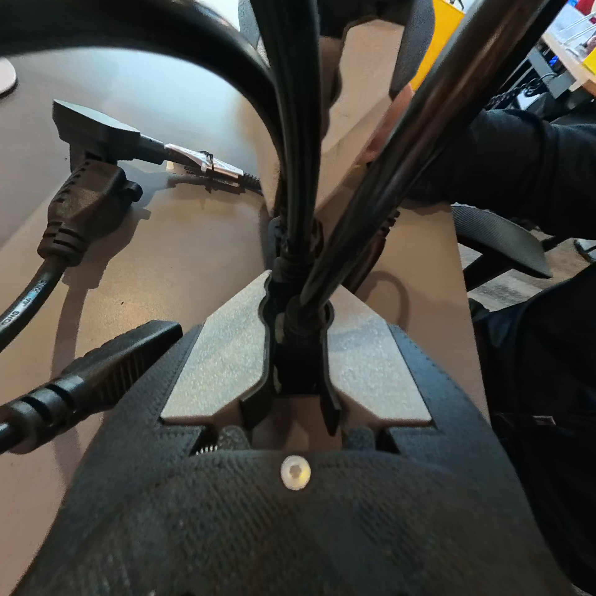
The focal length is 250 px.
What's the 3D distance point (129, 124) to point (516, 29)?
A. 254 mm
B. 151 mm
A
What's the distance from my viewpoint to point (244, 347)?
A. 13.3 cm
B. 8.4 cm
B
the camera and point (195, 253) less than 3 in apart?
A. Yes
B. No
B
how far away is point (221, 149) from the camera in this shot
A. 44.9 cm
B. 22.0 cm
B
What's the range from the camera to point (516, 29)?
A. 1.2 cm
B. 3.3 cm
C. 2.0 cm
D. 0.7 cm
B
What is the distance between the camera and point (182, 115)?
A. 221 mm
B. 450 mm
A
